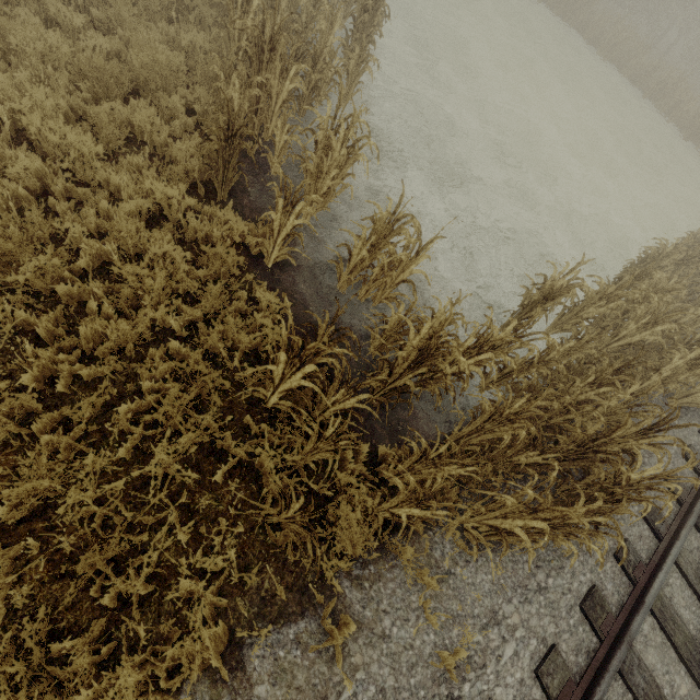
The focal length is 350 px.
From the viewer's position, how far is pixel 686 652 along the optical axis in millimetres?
4508

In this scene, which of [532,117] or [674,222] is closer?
[532,117]

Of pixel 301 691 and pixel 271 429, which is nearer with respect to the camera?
pixel 301 691

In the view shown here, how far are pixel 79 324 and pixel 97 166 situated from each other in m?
2.18

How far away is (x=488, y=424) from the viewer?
4641 mm

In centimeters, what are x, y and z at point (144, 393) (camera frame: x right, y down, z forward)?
(-232, 49, 396)

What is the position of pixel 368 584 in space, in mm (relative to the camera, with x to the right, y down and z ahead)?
(193, 2506, 3738)

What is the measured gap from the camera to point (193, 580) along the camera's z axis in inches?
134

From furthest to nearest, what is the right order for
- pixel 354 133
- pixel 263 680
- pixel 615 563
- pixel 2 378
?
pixel 354 133
pixel 615 563
pixel 2 378
pixel 263 680

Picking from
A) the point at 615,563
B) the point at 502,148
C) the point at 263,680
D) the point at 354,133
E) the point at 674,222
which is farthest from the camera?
the point at 674,222

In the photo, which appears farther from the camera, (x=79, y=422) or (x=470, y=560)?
(x=470, y=560)

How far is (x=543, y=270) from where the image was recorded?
29.8 ft

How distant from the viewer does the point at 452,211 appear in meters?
8.57

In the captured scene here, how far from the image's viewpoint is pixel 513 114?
44.2 feet

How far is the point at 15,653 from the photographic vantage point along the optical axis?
287 centimetres

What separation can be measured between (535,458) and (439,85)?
12.4 m

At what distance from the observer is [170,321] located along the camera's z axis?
4.20 metres

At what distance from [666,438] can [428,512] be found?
3382 millimetres

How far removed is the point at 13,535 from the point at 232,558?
1.94 metres

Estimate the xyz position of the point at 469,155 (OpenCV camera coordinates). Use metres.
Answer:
(3.53, -5.72, 10.32)

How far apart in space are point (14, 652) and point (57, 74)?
7.15 metres

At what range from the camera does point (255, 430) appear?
14.0 ft
